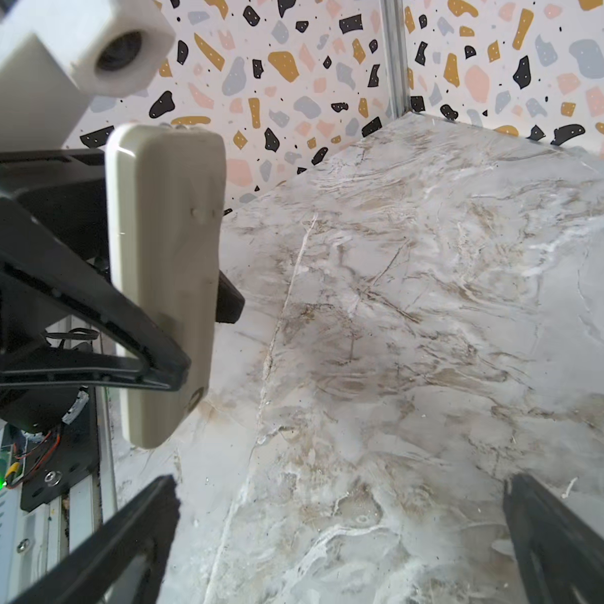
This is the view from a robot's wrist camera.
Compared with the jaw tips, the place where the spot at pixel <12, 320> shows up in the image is higher.
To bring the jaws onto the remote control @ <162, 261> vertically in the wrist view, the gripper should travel 0.044 metres up.
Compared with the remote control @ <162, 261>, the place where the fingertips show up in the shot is lower.
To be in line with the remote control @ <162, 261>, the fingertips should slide 0.062 metres left.
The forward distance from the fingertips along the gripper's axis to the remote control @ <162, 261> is 0.051 metres.
